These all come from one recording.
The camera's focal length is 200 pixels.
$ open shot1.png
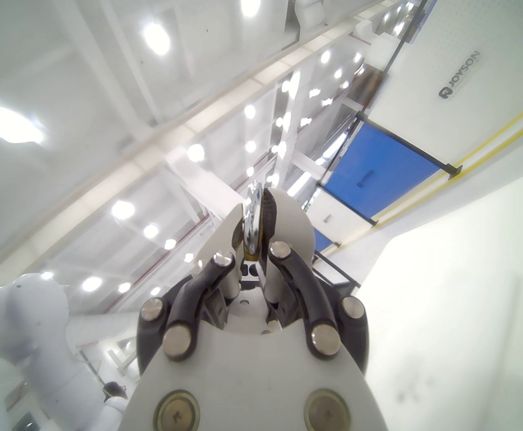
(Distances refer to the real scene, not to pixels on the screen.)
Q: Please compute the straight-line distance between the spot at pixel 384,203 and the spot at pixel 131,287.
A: 5.46 m
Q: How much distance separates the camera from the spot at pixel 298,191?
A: 6.06 m
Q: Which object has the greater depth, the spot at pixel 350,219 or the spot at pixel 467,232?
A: the spot at pixel 350,219
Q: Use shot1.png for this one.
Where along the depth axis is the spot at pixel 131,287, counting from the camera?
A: 4.50 m
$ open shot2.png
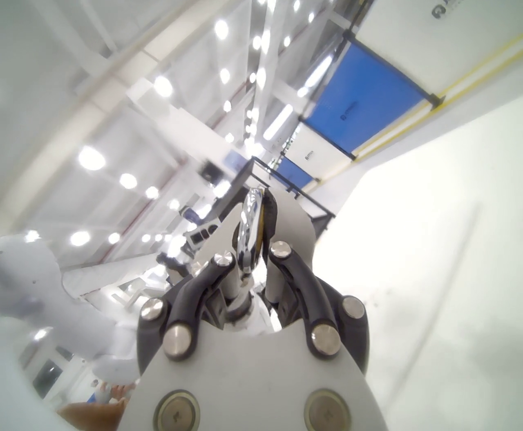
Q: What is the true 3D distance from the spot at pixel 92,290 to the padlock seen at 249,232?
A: 5.29 m
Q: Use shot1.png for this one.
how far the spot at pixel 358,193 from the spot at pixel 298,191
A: 3.34 m
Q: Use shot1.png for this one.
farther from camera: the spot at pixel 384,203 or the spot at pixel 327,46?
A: the spot at pixel 327,46
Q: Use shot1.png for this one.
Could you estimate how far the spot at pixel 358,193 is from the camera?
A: 2.74 m
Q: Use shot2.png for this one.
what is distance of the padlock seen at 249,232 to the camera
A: 0.10 m
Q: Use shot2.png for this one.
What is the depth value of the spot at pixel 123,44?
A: 2.36 m
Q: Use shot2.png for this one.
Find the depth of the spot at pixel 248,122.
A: 5.51 m
